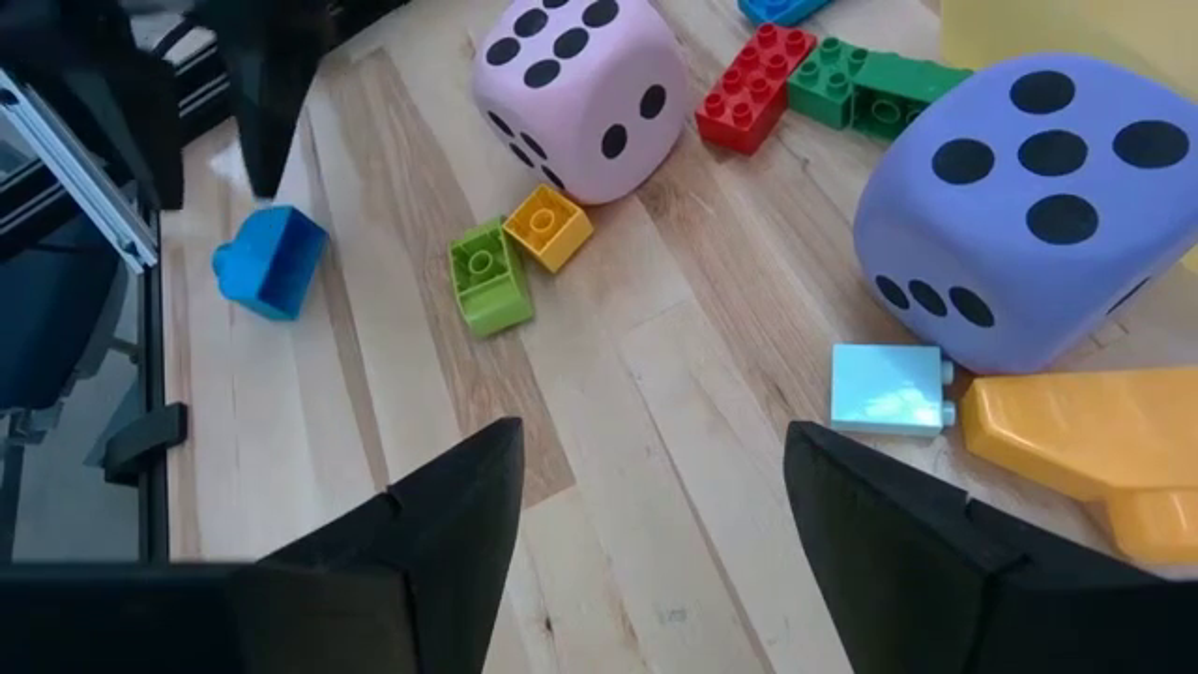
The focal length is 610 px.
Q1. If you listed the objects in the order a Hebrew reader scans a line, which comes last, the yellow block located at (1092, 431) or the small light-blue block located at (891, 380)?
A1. the small light-blue block

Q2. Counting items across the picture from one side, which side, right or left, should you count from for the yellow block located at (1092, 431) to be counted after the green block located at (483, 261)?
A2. left

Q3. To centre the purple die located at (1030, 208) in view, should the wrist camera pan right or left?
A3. right

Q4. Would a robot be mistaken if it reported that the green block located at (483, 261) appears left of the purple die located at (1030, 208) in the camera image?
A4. no

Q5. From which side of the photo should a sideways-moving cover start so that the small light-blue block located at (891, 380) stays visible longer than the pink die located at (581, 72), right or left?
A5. left

